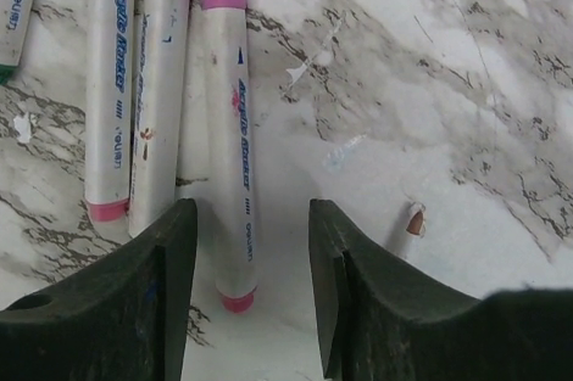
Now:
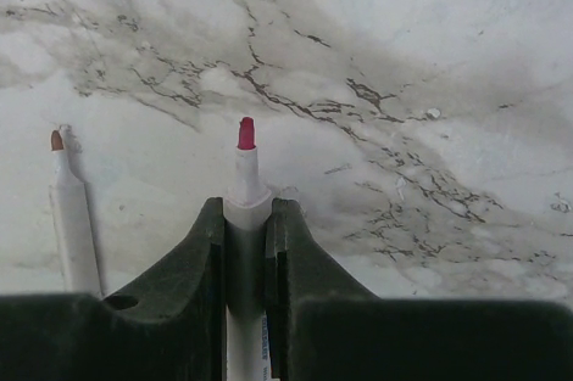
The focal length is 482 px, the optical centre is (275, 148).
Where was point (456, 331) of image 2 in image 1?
on the gripper
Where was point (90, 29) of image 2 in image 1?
[499, 118]
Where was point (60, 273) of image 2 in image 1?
hidden
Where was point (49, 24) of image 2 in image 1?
[459, 94]
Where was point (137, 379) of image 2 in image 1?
on the gripper
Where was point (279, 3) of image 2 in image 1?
out of view
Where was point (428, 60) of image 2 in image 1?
out of view
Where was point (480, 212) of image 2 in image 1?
out of view
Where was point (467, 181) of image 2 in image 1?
out of view
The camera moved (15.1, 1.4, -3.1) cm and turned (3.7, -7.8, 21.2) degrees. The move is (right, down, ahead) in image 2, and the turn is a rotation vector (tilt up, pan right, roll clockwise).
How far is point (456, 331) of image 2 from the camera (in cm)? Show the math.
Same point in image 1: it moves with the camera, so can't triangulate
Depth by eye ≈ 3.3 cm
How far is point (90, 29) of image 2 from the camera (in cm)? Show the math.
Same point in image 1: (499, 118)
Lens distortion: small
With the camera's turn undone = (499, 118) rotated by (-3.7, 7.8, -21.2) degrees = (558, 51)
Parallax in x = 558 − 90 = 468 px
Pixels from centre = 558 − 275 = 283 px
Depth = (focal length × move right − pixels from centre × move ahead) / parallax = (482 × 15.1 − 283 × (-3.1)) / 468 = (7278.2 − (-877.3)) / 468 = 8155.5 / 468 = 17.4 cm
